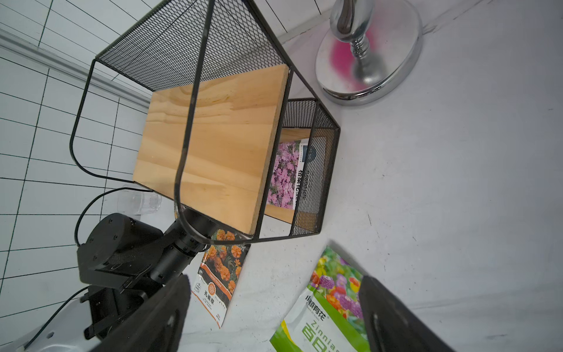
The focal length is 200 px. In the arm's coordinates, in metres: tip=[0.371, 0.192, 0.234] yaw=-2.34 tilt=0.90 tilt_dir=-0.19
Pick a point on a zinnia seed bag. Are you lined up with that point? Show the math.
Zinnia seed bag: pixel (321, 325)
Where the gripper would land if lowered straight down: (366, 251)
Error right in the picture: about -0.068 m
Error up in the picture: about -0.098 m
Picture right, in the arm's axes = (cos(yaw), sin(yaw)) = (cos(-2.34), sin(-2.34)) = (-0.696, -0.718)
Picture up, in the arm's axes = (-sin(yaw), cos(yaw)) = (0.718, -0.696)
Move = error right * picture right + error up * picture up = -0.068 * (-0.696, -0.718) + (-0.098) * (0.718, -0.696) = (-0.023, 0.117) m
Target = tip + move = (0.371, 0.192) + (-0.023, 0.117) = (0.348, 0.309) m
Distance to move = sqrt((-0.023)^2 + 0.117^2) = 0.119 m
Lined up (within 0.02 m)? 0.119 >= 0.02, so no
